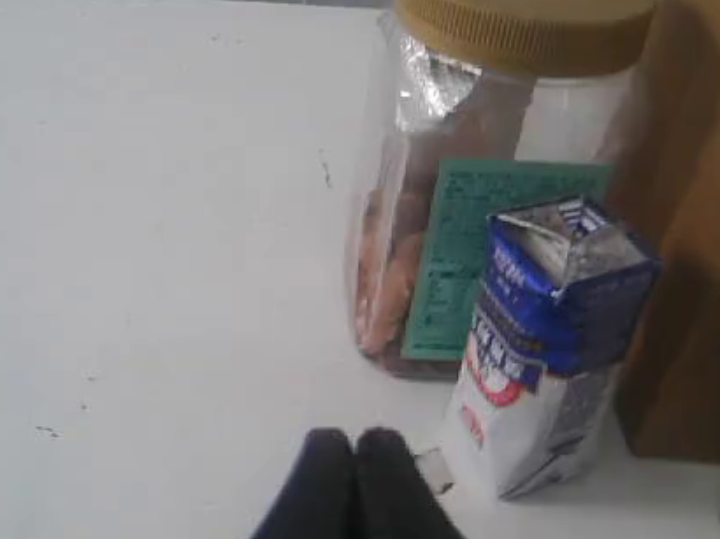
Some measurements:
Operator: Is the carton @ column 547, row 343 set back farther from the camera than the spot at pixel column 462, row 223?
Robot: nope
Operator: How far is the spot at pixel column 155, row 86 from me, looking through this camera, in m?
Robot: 0.558
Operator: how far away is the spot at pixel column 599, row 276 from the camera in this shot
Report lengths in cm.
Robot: 27.0
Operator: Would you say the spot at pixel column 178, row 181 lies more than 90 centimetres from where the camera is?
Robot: nope
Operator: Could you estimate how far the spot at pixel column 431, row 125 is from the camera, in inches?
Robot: 11.8
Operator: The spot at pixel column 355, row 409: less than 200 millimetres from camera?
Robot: nope
